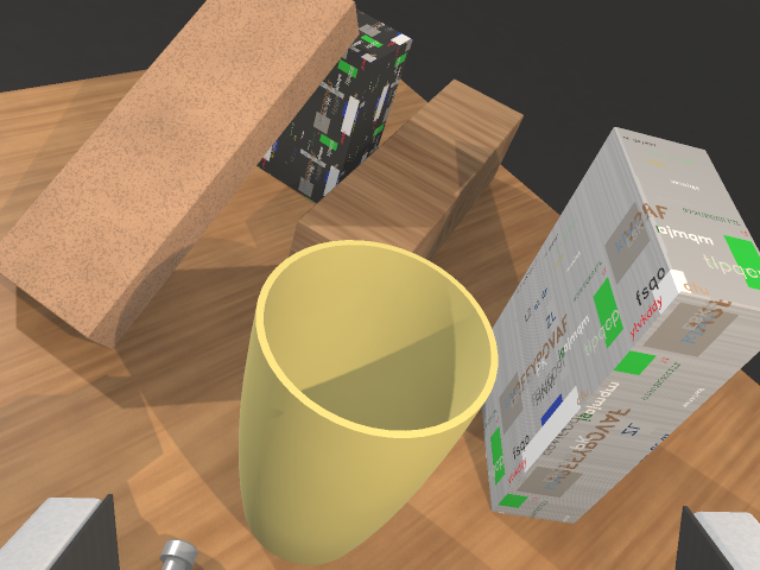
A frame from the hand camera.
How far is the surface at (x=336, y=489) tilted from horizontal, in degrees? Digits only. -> 87
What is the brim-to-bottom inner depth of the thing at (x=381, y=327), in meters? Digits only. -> 0.141
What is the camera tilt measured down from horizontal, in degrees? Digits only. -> 44
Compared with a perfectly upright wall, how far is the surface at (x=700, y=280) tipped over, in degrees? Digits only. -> 90
